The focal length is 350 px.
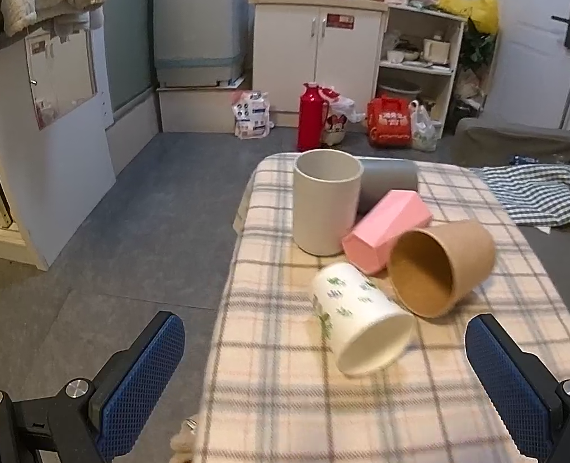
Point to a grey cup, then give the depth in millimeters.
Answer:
[390,182], 408 millimeters

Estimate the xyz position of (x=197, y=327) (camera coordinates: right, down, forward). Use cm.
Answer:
(-24.1, 26.0, 88.9)

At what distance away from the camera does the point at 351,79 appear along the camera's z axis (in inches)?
68.66

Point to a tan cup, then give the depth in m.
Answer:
[441,275], 0.349 m

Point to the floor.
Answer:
(113, 283)

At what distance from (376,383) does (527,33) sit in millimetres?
1972

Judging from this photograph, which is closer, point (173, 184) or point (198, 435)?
point (198, 435)

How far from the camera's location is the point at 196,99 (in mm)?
1793

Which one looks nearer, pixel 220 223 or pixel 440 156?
pixel 220 223

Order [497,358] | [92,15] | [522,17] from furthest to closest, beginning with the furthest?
[522,17] > [92,15] > [497,358]

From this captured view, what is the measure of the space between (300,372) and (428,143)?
176.3 centimetres

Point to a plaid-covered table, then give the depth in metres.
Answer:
[337,423], 0.235 metres

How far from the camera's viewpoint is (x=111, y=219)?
4.127ft

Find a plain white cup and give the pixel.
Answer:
(326, 207)

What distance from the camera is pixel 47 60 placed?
0.85 m

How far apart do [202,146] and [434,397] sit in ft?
5.61

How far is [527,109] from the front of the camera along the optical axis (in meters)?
1.40

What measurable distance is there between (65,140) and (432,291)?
1.27 meters

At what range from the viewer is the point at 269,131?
6.278ft

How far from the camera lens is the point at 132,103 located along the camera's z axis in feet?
5.19

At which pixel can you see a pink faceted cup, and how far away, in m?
(385, 230), 0.341 m

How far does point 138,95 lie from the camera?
1643 mm

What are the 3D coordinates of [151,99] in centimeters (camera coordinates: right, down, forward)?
(-77.4, -73.5, 176.0)
